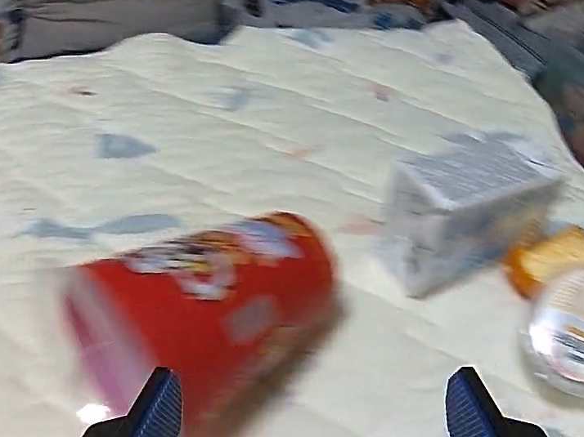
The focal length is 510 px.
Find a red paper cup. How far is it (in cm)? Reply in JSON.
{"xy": [218, 306], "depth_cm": 17.2}
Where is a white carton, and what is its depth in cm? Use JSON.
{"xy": [455, 211], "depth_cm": 23.2}
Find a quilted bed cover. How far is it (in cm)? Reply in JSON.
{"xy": [154, 133], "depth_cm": 37.1}
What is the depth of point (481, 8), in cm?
139.5
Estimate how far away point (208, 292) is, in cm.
17.2
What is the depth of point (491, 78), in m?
0.489
